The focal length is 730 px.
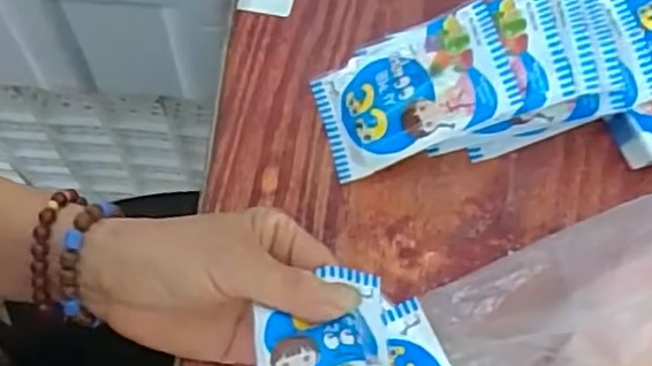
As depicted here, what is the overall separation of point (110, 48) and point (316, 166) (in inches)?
9.78

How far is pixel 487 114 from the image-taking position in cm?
38.8

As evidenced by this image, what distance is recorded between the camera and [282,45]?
443 mm

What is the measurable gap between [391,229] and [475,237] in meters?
0.05

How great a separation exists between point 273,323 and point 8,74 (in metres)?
0.42

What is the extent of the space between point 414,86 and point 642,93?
122 mm

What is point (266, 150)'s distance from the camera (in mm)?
420

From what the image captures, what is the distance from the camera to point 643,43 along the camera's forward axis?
1.390ft

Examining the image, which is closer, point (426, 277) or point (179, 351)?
point (179, 351)

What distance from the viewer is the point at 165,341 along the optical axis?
349 mm

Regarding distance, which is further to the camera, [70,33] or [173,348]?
[70,33]

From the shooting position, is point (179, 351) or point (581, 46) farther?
point (581, 46)

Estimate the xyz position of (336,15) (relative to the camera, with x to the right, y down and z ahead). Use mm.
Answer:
(6, -101, 452)

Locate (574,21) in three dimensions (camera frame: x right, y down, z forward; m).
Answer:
(0.133, -0.086, 0.407)

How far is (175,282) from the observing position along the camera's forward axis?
0.32 meters

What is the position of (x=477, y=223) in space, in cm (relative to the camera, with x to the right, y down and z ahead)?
(8.3, 2.3, 40.6)

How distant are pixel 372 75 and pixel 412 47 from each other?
2.6 centimetres

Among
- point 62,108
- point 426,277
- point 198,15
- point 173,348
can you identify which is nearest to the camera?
point 173,348

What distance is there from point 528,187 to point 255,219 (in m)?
0.16

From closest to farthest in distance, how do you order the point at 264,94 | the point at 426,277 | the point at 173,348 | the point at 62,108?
the point at 173,348 < the point at 426,277 < the point at 264,94 < the point at 62,108

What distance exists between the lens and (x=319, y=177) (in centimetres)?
40.9

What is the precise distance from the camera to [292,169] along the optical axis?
41.1cm

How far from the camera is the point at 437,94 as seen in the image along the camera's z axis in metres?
0.40
